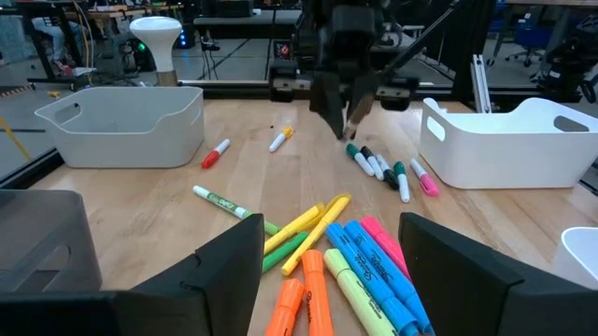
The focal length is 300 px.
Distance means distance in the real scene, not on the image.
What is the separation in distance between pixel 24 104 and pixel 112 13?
128.5 cm

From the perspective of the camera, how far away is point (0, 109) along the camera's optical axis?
2.860 metres

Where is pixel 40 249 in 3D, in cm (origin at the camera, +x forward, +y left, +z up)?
(19.5, 17.0, -5.1)

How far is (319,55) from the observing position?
1.221ft

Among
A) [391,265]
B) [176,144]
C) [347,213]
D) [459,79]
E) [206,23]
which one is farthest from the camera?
[206,23]

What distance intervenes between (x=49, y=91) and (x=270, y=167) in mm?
4021

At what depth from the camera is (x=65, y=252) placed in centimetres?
22.7

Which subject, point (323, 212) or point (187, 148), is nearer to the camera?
point (323, 212)

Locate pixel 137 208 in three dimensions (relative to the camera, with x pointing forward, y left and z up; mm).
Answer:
(354, 193, -44)

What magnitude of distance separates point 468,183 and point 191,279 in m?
0.403

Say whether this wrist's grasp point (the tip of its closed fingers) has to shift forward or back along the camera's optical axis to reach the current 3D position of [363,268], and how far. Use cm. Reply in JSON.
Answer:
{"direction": "forward", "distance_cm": 14.9}

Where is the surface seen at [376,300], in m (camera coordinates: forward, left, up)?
(0.236, -0.058, -0.101)

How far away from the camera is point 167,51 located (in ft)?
1.897

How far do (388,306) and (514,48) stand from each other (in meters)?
4.511

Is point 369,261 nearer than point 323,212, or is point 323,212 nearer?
point 369,261

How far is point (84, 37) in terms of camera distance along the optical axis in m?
3.205

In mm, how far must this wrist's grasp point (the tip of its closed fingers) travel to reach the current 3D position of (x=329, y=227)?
202

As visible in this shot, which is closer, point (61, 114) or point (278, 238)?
point (278, 238)

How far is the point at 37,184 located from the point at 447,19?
795 mm

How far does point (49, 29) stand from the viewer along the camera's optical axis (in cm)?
308.0

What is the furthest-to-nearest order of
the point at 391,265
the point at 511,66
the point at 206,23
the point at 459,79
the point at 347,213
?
the point at 511,66, the point at 206,23, the point at 459,79, the point at 347,213, the point at 391,265

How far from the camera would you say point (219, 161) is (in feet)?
1.508

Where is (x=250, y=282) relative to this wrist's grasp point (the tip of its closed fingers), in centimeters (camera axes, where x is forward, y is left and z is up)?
(-2.2, 2.5, -1.3)

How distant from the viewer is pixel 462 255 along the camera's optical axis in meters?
0.071

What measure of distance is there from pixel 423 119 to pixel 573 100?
0.543 m

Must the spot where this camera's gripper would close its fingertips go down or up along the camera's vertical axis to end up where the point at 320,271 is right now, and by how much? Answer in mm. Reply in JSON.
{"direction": "down", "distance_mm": 68}

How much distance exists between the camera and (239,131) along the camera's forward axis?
0.559 meters
